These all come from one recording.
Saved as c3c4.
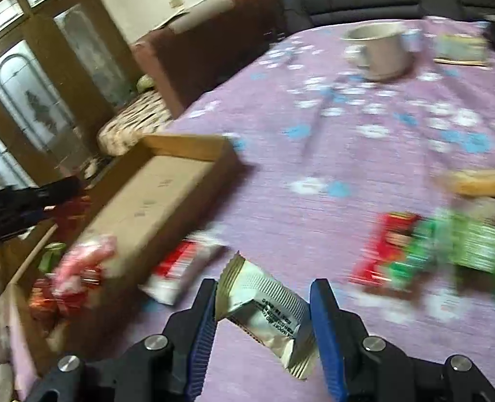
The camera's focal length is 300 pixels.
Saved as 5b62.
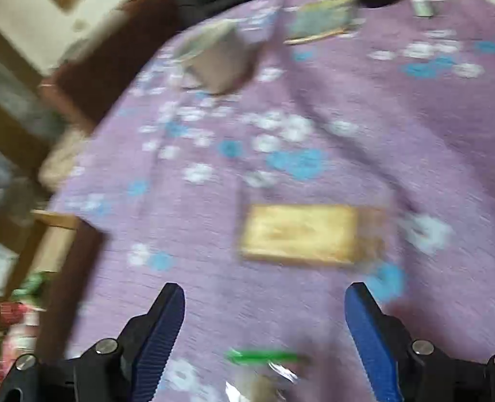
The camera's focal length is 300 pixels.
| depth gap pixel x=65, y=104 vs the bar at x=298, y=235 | 997 mm |
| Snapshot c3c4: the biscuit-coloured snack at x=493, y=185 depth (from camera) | 146 mm |
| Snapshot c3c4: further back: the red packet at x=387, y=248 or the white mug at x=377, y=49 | the white mug |
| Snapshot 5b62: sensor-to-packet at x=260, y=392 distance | 132 mm |
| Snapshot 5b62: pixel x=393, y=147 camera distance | 169 mm |
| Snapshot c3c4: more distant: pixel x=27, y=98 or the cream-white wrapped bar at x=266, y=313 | pixel x=27, y=98 |
